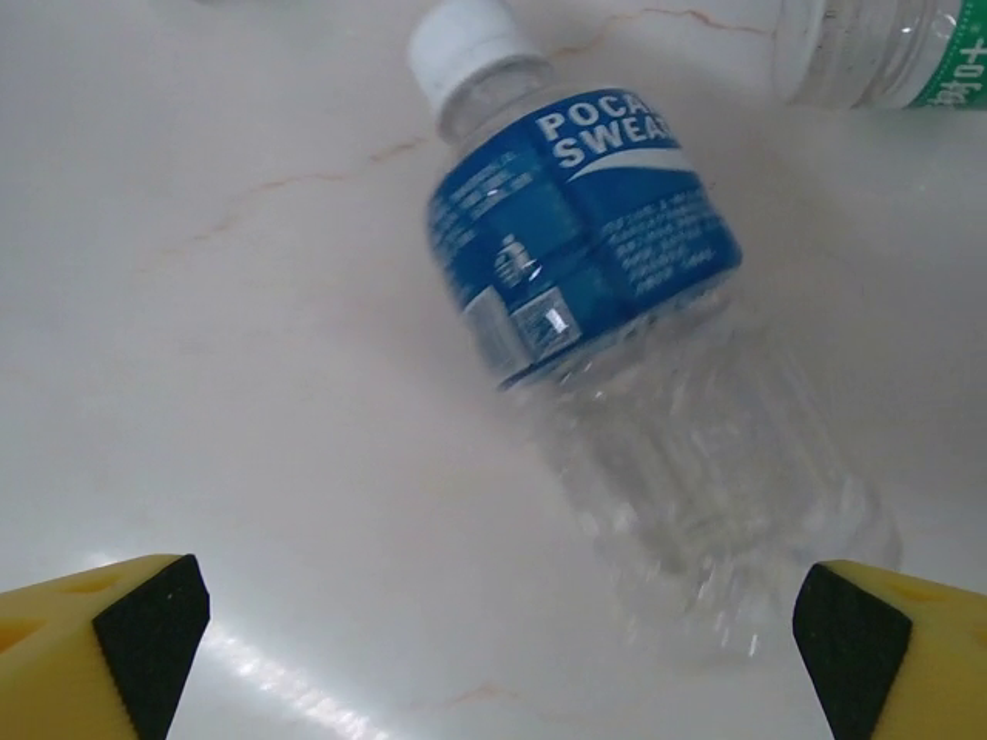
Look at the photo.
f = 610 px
How far is it, along the gripper's heading, from the fingertips to the white cap at (468,37)?
a) 46 mm
b) 91 mm
c) 24 mm
Answer: b)
How far is it, along the gripper's heading, from the fingertips to the blue-labelled bottle at (588,255)?
a) 46 mm
b) 25 mm
Answer: a)
How much lateral travel brings the tool tip in line with the blue-labelled bottle at (588,255)?
Answer: 17 mm right.
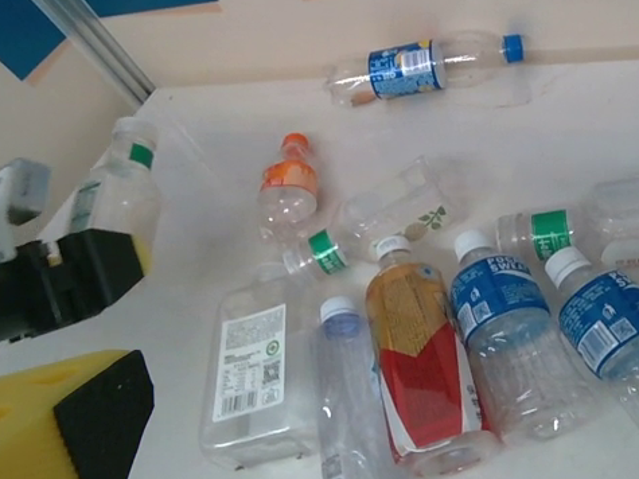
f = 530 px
How far is it, along the gripper's heading, from the fingertips to the blue-labelled bottle at (624,337)?
a) 104 mm
b) 178 mm
c) 305 mm
Answer: b)
How much lateral travel brings the tool tip in line with the blue-labelled bottle at (624,337)?
a) 134 mm left
b) 134 mm right
Answer: b)
